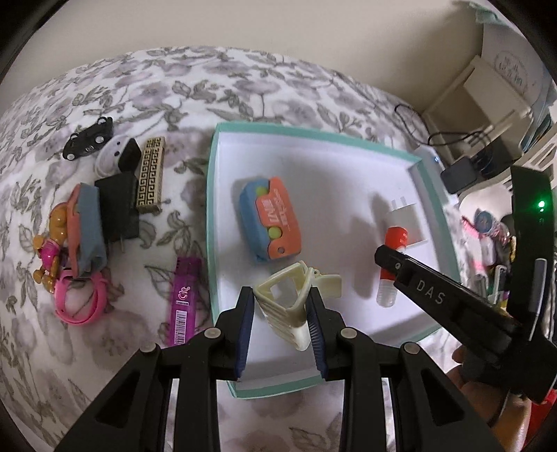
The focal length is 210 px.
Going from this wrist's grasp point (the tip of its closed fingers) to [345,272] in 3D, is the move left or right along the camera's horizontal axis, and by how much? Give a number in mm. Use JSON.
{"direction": "right", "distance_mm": 63}

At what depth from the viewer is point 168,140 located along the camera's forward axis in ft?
0.618

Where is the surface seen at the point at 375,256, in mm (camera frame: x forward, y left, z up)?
(175, -87, -15)

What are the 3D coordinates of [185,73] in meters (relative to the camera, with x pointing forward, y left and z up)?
(0.230, 0.141, 0.254)

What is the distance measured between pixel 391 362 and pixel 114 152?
0.903 feet

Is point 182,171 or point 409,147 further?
point 409,147

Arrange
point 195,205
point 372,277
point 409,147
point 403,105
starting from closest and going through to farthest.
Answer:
point 195,205, point 372,277, point 409,147, point 403,105

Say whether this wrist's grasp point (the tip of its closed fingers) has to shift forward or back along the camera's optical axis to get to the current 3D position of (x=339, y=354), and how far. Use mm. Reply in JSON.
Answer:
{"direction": "back", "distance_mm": 61}

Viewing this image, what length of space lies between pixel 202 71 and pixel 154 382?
14.50 inches

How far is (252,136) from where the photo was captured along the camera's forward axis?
0.645 feet

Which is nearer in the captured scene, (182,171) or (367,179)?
(182,171)

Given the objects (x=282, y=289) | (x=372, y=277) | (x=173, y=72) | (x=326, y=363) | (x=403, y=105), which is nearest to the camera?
(x=326, y=363)

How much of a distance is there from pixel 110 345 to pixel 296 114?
0.322 metres

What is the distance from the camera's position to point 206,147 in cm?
19.7

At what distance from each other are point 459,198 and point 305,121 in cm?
34.4

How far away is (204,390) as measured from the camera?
4.9 cm

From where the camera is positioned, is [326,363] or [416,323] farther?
[416,323]

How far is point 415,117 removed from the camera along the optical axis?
376mm

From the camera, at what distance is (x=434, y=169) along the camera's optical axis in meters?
0.267

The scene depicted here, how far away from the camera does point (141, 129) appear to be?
0.181 m

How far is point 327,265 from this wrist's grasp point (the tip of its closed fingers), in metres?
0.073

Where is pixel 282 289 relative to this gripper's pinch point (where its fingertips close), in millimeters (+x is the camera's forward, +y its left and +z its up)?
(25, -4, -2)

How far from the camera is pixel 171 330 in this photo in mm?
132

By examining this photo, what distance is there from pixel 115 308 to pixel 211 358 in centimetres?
12.6

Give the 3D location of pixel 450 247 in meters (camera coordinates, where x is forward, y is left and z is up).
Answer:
(0.219, -0.233, -0.010)

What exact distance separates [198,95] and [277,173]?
0.524ft

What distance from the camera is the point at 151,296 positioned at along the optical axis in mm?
143
